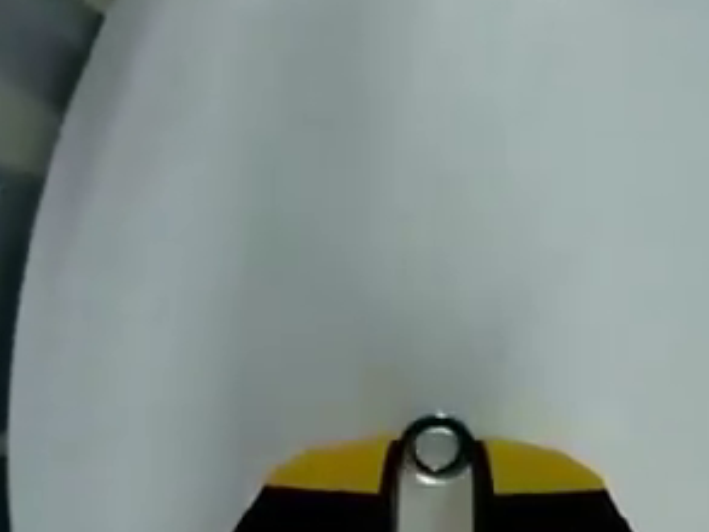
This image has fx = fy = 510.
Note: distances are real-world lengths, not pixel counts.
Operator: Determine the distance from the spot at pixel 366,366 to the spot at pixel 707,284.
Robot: 4.1 in.
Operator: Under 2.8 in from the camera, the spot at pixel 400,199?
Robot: No.
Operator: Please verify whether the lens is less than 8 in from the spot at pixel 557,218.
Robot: Yes.
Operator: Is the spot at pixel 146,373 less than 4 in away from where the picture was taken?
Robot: No.
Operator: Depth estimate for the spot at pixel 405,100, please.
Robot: 5.9 in.
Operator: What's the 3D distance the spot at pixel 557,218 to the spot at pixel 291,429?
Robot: 3.8 in.
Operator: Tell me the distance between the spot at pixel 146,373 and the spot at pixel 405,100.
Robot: 4.5 in.
